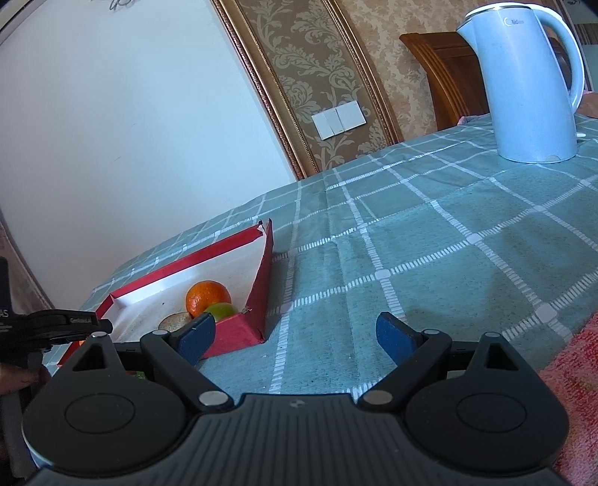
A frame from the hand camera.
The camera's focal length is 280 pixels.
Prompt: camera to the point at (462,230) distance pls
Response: 0.228 m

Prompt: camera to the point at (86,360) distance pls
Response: 0.064 m

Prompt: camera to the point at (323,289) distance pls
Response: 0.247 m

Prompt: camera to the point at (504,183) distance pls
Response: 0.258 m

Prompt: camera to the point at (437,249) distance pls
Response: 0.223 m

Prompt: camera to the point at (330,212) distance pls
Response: 0.402 m

